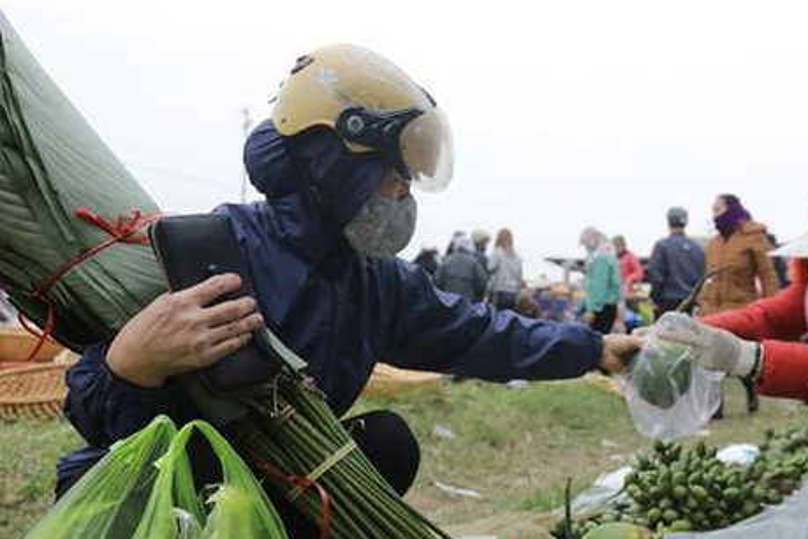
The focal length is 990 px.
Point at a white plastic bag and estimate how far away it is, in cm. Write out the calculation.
Position in the image: (669, 384)
Endpoints: (664, 314), (675, 439)
Apparent size = sqrt((675 - 664)^2 + (439 - 314)^2) = 125 px
True size ≈ 26.8 cm
Distance = focal length * true size / apparent size = 990 * 26.8 / 125 = 212.3 cm
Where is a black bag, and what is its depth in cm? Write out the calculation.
Position in the image: (201, 263)
Endpoints: (182, 215), (256, 388)
Apparent size = sqrt((256 - 182)^2 + (388 - 215)^2) = 188 px
True size ≈ 24.0 cm
Distance = focal length * true size / apparent size = 990 * 24.0 / 188 = 126.4 cm
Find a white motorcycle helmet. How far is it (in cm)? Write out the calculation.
Position in the image: (368, 111)
Endpoints: (291, 71), (453, 157)
Apparent size = sqrt((453 - 291)^2 + (157 - 71)^2) = 183 px
True size ≈ 27.3 cm
Distance = focal length * true size / apparent size = 990 * 27.3 / 183 = 147.7 cm
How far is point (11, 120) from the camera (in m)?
1.276
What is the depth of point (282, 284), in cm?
151.9
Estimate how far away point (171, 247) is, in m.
1.256
